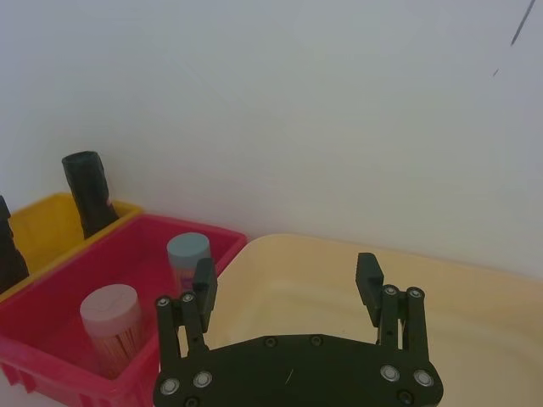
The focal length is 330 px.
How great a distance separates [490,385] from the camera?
0.317 metres

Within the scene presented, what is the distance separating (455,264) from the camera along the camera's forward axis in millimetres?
353

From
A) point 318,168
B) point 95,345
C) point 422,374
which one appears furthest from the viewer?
point 318,168

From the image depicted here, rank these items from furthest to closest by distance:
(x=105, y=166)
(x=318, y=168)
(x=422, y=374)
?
(x=105, y=166) > (x=318, y=168) > (x=422, y=374)

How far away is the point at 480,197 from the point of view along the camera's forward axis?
0.347 m

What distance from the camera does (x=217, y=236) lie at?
44.8cm

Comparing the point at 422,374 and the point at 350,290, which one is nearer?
the point at 422,374

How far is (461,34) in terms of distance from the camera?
28.5cm

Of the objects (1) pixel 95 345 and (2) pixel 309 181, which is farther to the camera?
(2) pixel 309 181

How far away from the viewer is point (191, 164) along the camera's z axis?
456 millimetres

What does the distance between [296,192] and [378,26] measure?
0.647ft

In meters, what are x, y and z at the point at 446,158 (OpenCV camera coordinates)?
(0.177, -0.046, 0.338)

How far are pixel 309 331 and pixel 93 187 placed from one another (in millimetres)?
334

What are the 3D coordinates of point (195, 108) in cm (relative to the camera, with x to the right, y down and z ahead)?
(-9.6, -11.9, 41.3)

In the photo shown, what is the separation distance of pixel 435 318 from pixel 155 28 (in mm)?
466

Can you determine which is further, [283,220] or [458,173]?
[283,220]

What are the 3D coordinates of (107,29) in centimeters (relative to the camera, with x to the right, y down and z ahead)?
(-20.4, -21.6, 40.7)

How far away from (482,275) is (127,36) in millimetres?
486

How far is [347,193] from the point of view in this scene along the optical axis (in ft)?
1.267

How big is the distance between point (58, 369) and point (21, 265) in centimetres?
18.2

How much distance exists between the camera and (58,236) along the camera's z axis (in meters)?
0.551

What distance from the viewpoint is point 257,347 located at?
11.3cm

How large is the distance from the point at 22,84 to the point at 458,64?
1.877ft
